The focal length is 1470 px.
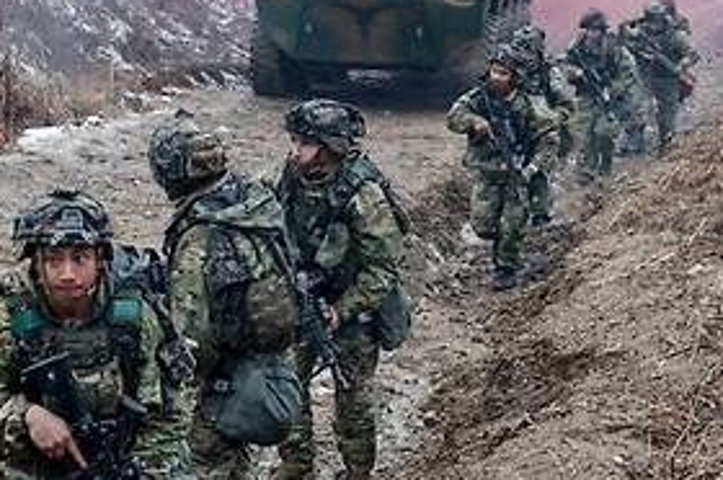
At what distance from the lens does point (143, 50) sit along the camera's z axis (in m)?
17.9

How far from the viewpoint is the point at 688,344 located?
21.6 feet

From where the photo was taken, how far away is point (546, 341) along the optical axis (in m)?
7.54

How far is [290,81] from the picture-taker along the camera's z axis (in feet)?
50.9

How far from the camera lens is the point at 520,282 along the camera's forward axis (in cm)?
960

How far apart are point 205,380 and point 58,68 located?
11427mm

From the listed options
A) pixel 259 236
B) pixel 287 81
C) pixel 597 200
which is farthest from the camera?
pixel 287 81

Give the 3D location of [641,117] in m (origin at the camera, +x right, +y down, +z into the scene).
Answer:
(2.58, -1.13, 13.73)

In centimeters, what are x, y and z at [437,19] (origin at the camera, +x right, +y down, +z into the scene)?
(73, -212, 1418)

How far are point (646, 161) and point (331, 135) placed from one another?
8319 mm

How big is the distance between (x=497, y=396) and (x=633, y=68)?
6323mm

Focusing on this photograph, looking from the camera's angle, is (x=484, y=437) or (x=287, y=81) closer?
(x=484, y=437)

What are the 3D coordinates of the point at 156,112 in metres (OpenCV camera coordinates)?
(-2.02, -1.26, 14.47)

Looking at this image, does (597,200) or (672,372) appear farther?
(597,200)

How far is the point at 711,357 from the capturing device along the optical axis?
6.35 metres

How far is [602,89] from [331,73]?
14.4ft

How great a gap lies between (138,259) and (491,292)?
19.0 ft

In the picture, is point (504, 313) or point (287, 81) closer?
point (504, 313)

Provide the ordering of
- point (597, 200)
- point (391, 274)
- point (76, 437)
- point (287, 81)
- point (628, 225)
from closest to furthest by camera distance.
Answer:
1. point (76, 437)
2. point (391, 274)
3. point (628, 225)
4. point (597, 200)
5. point (287, 81)

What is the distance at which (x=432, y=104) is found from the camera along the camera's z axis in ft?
52.0

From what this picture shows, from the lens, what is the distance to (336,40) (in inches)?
576

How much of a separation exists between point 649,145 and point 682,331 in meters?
8.24

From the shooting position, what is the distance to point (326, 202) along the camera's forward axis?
5.96m
